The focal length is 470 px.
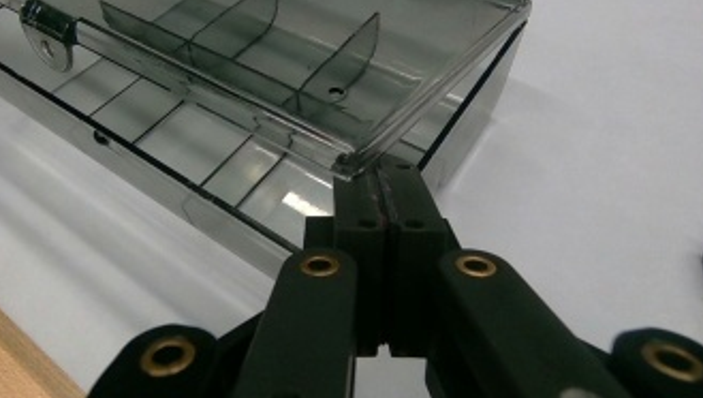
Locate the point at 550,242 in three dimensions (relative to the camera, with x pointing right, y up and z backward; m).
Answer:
(0.069, -0.015, -0.166)

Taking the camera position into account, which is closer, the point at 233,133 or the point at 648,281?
the point at 648,281

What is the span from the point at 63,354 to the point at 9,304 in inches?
1.14

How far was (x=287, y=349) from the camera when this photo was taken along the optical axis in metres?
0.056

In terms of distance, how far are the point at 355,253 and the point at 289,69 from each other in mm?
154

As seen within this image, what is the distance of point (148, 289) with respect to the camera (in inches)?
6.10

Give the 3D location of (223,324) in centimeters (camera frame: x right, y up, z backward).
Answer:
(-4.1, -4.0, -14.9)

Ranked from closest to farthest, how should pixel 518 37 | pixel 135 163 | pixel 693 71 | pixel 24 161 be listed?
pixel 135 163 → pixel 518 37 → pixel 24 161 → pixel 693 71

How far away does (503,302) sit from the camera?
0.209ft

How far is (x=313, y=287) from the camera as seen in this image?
6.7 centimetres

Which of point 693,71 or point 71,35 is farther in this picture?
point 693,71

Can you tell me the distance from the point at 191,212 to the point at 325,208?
0.049 metres

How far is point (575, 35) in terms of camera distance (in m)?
0.232

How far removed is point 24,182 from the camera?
180 millimetres

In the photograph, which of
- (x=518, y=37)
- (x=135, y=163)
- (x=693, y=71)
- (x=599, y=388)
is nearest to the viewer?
(x=599, y=388)

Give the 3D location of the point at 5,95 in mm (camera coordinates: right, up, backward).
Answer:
(-143, 43, -181)

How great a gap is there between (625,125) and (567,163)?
1.41 inches

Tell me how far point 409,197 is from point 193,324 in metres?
0.095

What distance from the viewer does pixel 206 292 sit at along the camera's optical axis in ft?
0.508

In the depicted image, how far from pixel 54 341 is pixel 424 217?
0.131 meters

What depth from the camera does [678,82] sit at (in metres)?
0.212

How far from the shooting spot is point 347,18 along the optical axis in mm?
210
